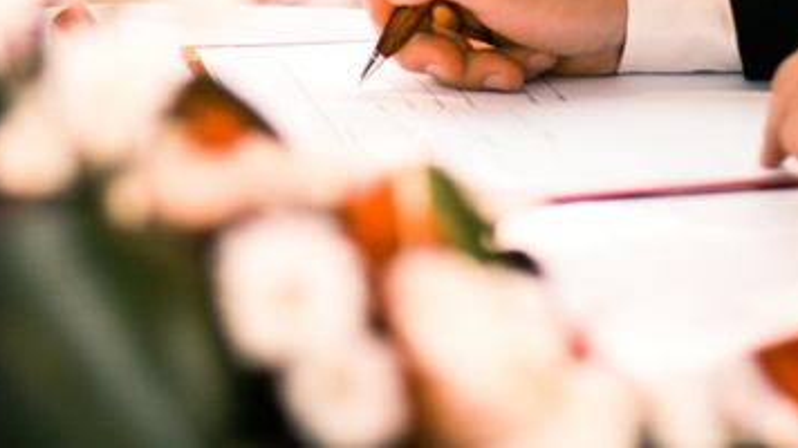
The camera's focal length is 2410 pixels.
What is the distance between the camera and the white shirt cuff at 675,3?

It's roughly 970 mm from the lens.

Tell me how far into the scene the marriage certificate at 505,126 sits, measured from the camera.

It's about 886 mm away.

